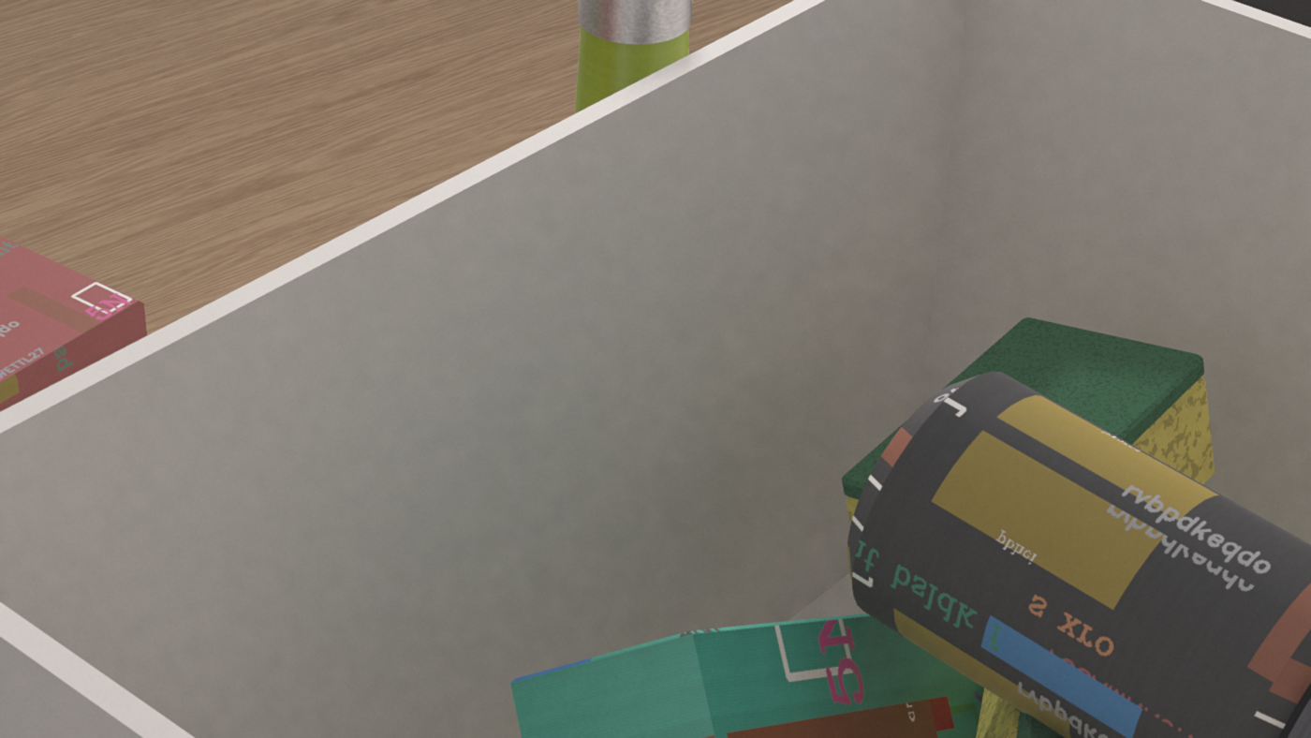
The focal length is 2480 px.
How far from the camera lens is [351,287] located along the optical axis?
21.62 inches

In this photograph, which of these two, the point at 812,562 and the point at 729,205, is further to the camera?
the point at 812,562

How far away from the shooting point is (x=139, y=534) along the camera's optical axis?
527 mm

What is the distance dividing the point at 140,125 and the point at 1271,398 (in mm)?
2415

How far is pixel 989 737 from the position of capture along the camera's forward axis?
1.819 feet

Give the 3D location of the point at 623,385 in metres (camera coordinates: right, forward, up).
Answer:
(-0.009, 0.652, -0.004)

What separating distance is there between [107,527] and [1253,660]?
0.235m

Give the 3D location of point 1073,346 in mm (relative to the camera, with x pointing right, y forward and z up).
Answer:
(114, 677, 6)

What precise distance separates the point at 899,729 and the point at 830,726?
1.20 inches

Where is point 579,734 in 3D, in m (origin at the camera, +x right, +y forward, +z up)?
(-0.016, 0.514, -0.076)

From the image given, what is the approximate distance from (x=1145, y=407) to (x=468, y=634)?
185 mm

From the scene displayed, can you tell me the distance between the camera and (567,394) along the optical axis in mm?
633

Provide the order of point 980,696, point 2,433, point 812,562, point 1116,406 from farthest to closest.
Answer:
point 812,562 > point 1116,406 > point 980,696 > point 2,433

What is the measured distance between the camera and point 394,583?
60.6cm

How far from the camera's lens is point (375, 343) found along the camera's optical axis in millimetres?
563

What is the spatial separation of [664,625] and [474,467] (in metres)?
0.126

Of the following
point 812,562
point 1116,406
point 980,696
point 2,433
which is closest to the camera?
point 2,433

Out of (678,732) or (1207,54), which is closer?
(678,732)

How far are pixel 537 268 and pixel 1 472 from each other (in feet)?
0.516

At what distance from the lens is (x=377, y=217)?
555mm

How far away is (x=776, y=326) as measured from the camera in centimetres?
70.2

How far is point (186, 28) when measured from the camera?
3.178m
